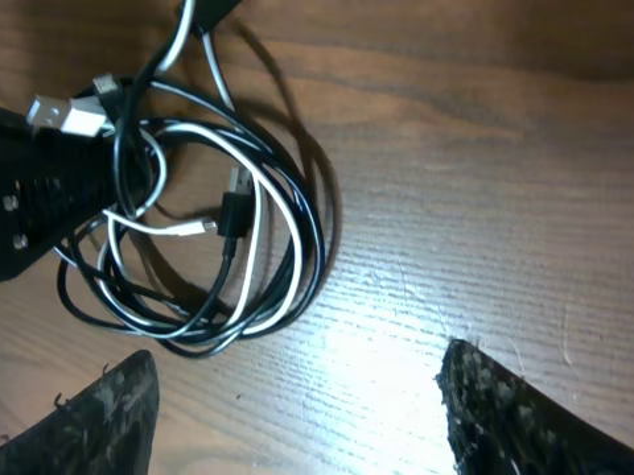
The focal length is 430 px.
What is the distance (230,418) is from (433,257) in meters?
0.150

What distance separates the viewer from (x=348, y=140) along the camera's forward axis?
18.1 centimetres

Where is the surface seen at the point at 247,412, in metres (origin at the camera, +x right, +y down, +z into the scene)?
(-0.039, 0.097, 0.235)

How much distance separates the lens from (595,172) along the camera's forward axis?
5.97 inches

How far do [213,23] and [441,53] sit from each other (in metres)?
0.101

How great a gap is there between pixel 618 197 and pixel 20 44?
0.311m

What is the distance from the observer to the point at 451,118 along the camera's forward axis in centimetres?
16.5

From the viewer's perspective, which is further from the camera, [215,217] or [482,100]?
[215,217]

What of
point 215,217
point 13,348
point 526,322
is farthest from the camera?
point 13,348

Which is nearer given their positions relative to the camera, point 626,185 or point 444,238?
point 626,185

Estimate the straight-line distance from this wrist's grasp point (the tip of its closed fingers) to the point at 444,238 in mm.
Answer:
104

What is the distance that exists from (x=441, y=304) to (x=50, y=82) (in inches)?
9.68

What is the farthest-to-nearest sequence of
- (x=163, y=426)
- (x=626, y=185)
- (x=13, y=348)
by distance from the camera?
(x=13, y=348) → (x=163, y=426) → (x=626, y=185)

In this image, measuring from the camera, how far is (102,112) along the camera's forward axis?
0.178 meters

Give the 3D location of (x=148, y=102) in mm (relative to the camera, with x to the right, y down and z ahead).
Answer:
(-87, -70, 216)

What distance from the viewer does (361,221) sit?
187mm

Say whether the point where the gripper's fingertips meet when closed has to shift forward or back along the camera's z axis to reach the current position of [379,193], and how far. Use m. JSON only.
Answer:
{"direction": "forward", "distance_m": 0.087}

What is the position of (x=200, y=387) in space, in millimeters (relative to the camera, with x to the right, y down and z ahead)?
(-68, 87, 246)

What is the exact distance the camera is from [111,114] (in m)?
0.181

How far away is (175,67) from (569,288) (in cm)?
19.7

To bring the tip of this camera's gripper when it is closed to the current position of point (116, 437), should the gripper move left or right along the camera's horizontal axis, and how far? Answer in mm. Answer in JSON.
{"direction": "left", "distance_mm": 29}

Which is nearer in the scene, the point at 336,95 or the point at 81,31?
the point at 336,95

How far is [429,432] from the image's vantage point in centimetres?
19.6

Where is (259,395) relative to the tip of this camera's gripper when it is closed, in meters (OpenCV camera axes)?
(-0.025, 0.051, 0.135)

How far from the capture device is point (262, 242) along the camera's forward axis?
8.19 inches

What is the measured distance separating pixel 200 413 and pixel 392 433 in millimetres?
116

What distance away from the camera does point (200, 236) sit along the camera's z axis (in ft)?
0.727
